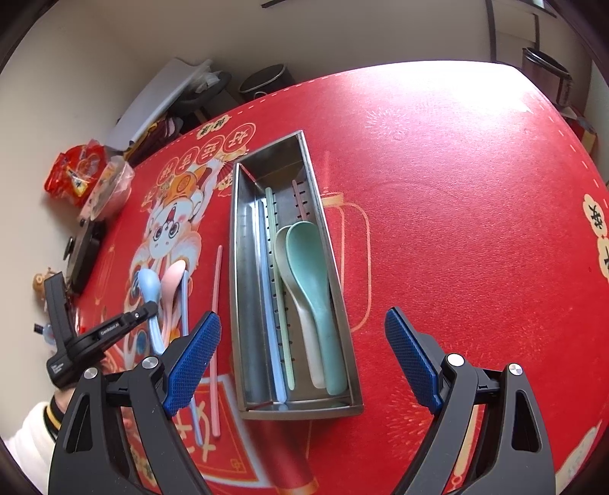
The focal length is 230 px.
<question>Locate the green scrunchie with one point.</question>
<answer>There isn't a green scrunchie in this view.</answer>
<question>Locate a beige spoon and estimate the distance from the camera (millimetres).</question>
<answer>[280, 242], 215 millimetres</answer>
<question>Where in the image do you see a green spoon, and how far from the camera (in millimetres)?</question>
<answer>[308, 251], 199 millimetres</answer>
